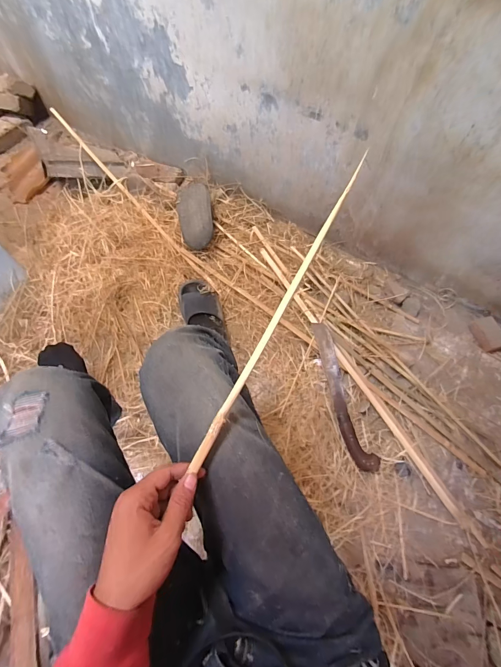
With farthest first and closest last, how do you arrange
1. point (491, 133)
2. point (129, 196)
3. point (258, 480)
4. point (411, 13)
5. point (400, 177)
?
point (129, 196), point (400, 177), point (491, 133), point (411, 13), point (258, 480)

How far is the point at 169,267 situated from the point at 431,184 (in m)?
0.79

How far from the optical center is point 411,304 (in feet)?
3.38

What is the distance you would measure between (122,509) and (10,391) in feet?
0.59

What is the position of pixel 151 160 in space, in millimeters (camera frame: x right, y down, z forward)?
(-405, -706, 1270)

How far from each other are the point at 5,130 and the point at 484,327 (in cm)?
195.7

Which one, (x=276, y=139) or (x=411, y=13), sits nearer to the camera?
(x=411, y=13)

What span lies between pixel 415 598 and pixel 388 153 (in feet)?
3.43

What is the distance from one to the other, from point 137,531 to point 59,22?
4.914ft

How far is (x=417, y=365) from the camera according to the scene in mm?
951

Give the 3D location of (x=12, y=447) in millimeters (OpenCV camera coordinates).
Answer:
(-251, 118, 344)

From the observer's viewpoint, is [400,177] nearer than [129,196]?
Yes

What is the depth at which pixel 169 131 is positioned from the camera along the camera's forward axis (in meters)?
1.13

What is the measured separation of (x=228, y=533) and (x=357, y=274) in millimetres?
896

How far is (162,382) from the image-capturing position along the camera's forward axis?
1.274 ft

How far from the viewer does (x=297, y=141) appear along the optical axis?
92.0 cm

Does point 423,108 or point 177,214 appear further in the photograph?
point 177,214

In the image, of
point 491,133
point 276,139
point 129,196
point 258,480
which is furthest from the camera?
point 129,196

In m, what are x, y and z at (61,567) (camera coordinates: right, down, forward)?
(-0.195, 0.239, 0.342)

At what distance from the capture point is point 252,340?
950 millimetres

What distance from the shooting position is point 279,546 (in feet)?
1.28

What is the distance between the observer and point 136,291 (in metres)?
1.02

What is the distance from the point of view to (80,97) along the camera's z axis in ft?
4.03
